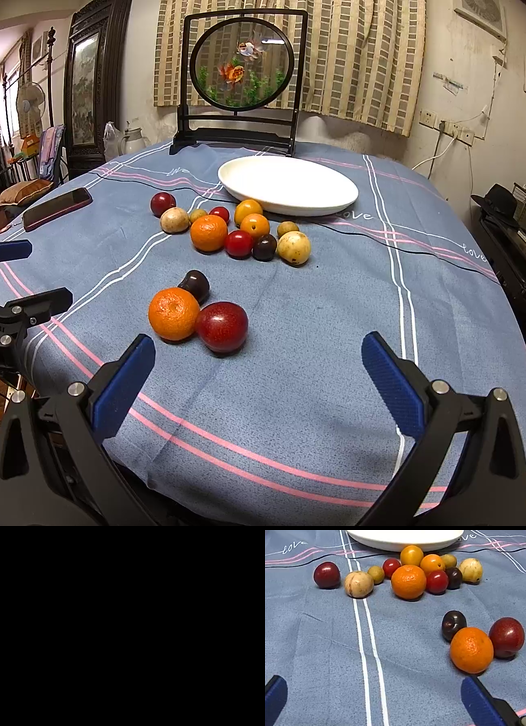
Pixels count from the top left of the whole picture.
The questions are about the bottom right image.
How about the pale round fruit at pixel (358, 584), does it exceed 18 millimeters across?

Yep

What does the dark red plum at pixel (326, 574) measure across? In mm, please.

It measures about 39 millimeters.

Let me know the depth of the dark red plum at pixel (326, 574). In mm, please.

Roughly 290 millimeters from the viewpoint.

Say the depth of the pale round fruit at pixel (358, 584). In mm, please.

It's roughly 275 millimeters from the lens.

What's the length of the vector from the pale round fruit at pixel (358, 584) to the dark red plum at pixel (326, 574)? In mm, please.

Just about 51 millimeters.

